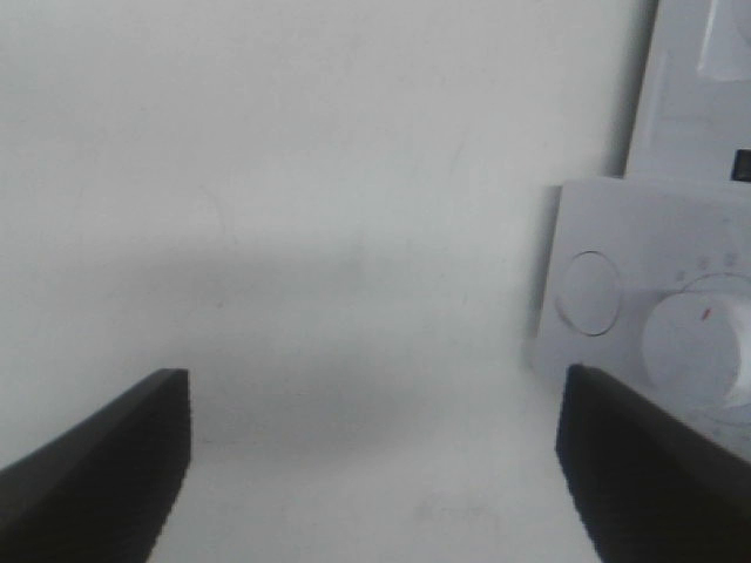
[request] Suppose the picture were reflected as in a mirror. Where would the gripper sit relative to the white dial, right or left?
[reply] Right.
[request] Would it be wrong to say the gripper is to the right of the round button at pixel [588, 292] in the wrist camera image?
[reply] Yes.
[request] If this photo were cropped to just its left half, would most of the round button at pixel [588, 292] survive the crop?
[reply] No.
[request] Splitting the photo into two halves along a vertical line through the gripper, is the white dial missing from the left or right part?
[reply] Left.
